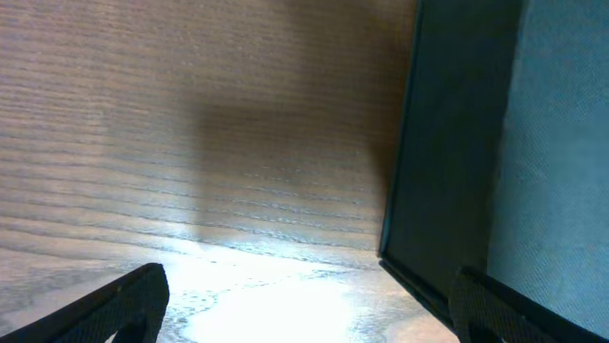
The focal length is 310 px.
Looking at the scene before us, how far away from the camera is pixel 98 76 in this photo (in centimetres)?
15.2

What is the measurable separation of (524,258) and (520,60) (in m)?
0.06

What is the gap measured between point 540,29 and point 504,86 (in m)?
0.02

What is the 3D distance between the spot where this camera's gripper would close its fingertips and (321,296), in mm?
85

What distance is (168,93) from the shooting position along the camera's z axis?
15.6cm

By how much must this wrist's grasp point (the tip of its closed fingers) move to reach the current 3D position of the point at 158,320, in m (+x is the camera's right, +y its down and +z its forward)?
(-0.044, 0.011, -0.003)

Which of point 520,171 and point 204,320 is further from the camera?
point 204,320

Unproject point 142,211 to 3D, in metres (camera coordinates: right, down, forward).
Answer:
(-0.084, 0.020, 0.158)

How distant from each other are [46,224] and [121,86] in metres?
0.08

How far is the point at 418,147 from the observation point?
15.0 cm

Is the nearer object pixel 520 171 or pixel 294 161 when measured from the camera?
pixel 520 171

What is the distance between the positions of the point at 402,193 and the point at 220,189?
9.5cm

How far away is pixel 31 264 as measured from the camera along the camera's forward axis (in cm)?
15.3

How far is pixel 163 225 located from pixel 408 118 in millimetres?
140

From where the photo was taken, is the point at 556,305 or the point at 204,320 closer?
the point at 556,305

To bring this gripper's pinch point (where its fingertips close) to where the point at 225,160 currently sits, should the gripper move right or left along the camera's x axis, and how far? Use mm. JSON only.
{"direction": "left", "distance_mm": 42}

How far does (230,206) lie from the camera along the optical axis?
0.16 metres

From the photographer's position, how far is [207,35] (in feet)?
0.52

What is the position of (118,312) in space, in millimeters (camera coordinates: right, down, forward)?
(-45, 34, 74)

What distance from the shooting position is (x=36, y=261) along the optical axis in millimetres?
153

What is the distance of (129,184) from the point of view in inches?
6.15

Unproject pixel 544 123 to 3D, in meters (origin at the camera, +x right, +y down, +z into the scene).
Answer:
(0.073, -0.015, 0.094)

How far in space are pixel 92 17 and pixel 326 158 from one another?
13.6 centimetres

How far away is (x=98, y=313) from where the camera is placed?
67 mm

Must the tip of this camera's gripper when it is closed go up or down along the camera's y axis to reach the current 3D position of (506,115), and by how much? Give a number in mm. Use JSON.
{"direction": "up", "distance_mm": 51}
